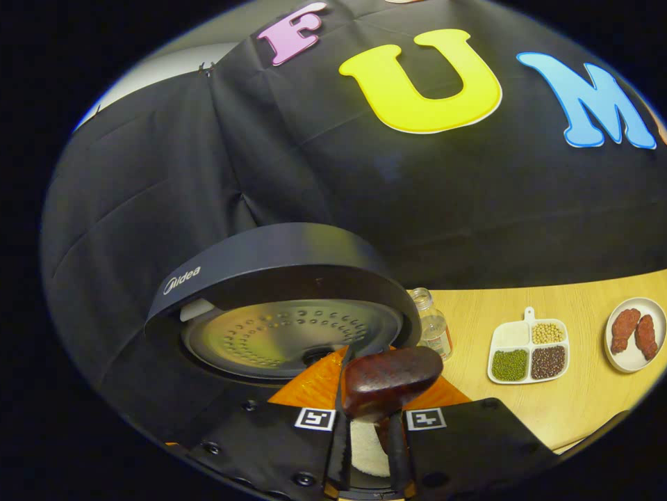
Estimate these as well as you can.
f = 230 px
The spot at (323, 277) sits 9.7 cm from the camera.
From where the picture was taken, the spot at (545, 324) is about 25.9 cm away.
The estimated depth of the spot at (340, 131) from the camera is 45.0 cm.
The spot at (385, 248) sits 58.4 cm from the camera.
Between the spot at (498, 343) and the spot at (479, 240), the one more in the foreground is the spot at (498, 343).
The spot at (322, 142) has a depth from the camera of 49.2 cm.
